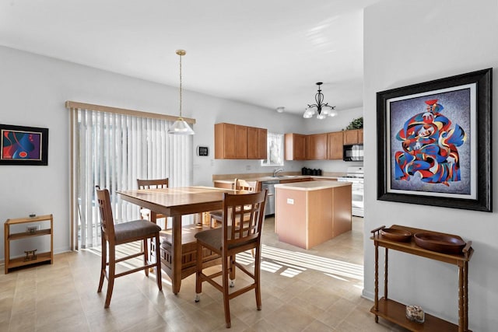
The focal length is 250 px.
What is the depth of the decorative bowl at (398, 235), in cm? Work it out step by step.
Edges: (381, 230), (411, 236)
True span ≈ 22.5 cm
Span in pixels = sqrt((411 - 381)^2 + (236 - 230)^2) = 31 px
Depth = focal length * true span / span in pixels = 250 * 22.5 / 31 = 181.5 cm
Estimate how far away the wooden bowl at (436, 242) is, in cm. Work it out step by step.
Edges: (413, 236), (465, 245)
True span ≈ 34.8 cm
Span in pixels = sqrt((465 - 413)^2 + (245 - 236)^2) = 53 px
Depth = focal length * true span / span in pixels = 250 * 34.8 / 53 = 164.2 cm
